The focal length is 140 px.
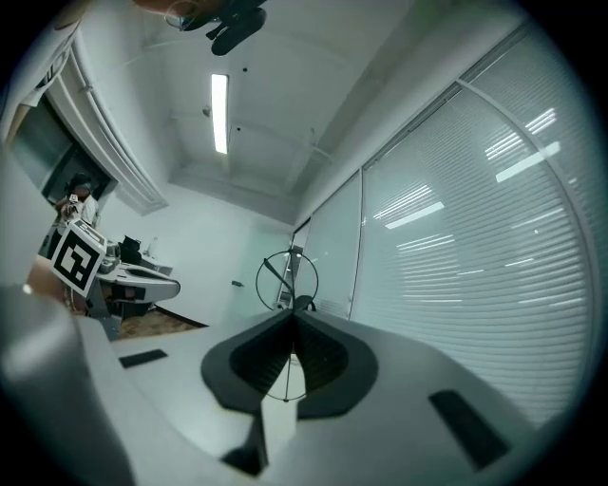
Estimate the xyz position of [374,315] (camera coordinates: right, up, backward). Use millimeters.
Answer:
(405, -405, -687)

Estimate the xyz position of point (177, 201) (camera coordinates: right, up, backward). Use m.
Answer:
(-2.680, 0.878, -2.470)

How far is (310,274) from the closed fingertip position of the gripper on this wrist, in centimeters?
157.3

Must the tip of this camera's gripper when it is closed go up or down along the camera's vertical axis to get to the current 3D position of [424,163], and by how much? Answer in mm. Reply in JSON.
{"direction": "up", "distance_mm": 529}

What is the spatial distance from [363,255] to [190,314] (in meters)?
3.003

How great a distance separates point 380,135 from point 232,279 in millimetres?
3075

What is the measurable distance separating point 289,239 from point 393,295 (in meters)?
2.646

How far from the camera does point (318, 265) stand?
1526 millimetres

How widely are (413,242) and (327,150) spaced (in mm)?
2452

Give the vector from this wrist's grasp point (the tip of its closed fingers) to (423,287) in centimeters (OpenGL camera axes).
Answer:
(54.8, -14.7, -40.1)

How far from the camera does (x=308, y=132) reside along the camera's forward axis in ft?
6.675

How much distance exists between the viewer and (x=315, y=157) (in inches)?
92.75

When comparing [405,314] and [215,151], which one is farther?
[215,151]

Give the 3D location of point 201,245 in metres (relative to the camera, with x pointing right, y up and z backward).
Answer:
(-1.942, -0.062, -2.483)

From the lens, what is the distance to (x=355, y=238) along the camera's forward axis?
1081 mm

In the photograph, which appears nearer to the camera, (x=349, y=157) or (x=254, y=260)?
(x=349, y=157)

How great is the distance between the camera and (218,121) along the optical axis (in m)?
1.349

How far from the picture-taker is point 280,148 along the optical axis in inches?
96.27

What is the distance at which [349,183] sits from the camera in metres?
1.486

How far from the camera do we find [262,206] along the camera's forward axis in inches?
128.21

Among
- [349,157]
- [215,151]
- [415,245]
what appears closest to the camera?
[415,245]

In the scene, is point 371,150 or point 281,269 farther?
point 281,269

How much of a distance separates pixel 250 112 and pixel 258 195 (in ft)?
5.923

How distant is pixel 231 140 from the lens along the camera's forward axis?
233.9cm

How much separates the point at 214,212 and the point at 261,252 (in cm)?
132.9

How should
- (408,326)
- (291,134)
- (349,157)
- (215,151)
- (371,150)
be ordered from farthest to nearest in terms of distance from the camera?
(215,151) > (291,134) > (349,157) > (371,150) > (408,326)

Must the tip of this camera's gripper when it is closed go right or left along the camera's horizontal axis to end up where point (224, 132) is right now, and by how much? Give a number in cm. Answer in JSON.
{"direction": "left", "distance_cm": 102.9}
